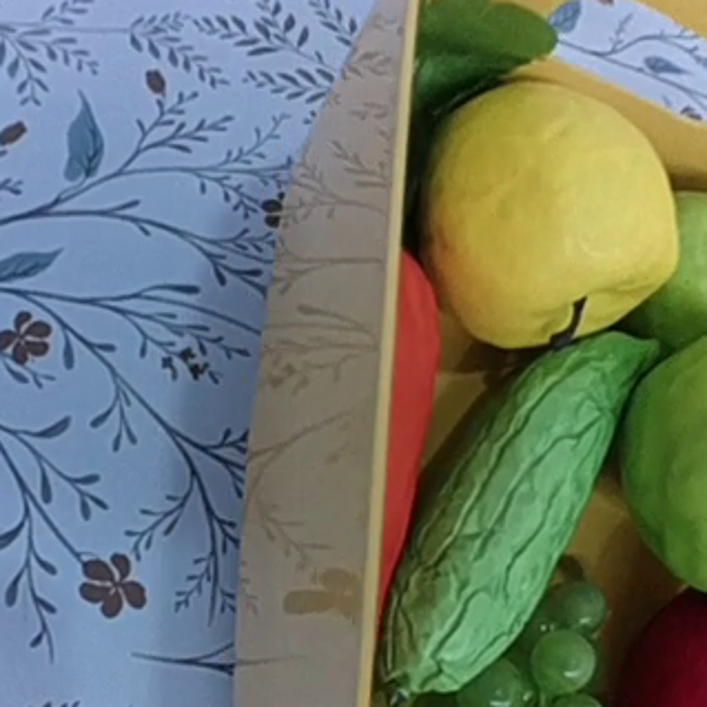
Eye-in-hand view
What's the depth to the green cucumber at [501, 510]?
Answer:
7.3 in.
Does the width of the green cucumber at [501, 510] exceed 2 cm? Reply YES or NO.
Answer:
YES.
